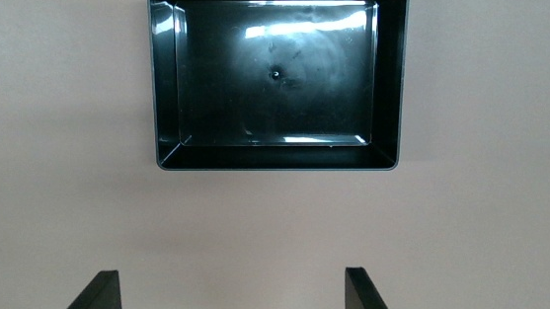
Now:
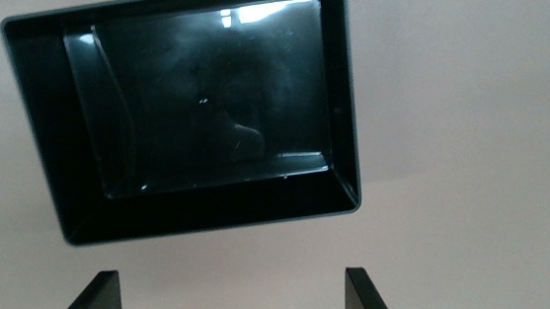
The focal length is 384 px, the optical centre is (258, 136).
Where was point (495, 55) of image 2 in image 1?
[511, 68]
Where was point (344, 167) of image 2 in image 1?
[383, 138]
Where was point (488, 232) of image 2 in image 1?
[492, 217]
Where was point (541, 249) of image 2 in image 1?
[535, 238]
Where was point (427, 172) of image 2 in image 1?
[446, 157]
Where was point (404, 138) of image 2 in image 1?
[431, 126]
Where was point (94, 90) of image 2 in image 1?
[188, 53]
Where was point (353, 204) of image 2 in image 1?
[392, 163]
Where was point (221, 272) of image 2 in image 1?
[263, 223]
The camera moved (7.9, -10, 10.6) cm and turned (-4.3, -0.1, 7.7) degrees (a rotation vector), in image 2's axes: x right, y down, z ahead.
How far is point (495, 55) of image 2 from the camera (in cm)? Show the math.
In image 1: (511, 68)
Lens distortion: small
With the camera's turn undone = (511, 68) rotated by (4.3, 0.1, -7.7) degrees = (503, 3)
Parallax in y = 3 − 55 = -52 px
Pixels from centre = 3 − 136 = -133 px
Depth = (focal length × move down − pixels from centre × move ahead) / parallax = (384 × (-10) − (-133) × 10.6) / (-52) = (-3840 − (-1409.8)) / (-52) = -2430.2 / (-52) = 46.7 cm
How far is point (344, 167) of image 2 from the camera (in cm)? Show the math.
In image 1: (383, 138)
Lens distortion: small
With the camera's turn undone = (383, 138) rotated by (4.3, 0.1, -7.7) degrees = (381, 92)
Parallax in y = 92 − 167 = -75 px
Pixels from centre = 92 − 136 = -44 px
Depth = (focal length × move down − pixels from centre × move ahead) / parallax = (384 × (-10) − (-44) × 10.6) / (-75) = (-3840 − (-466.4)) / (-75) = -3373.6 / (-75) = 45.0 cm
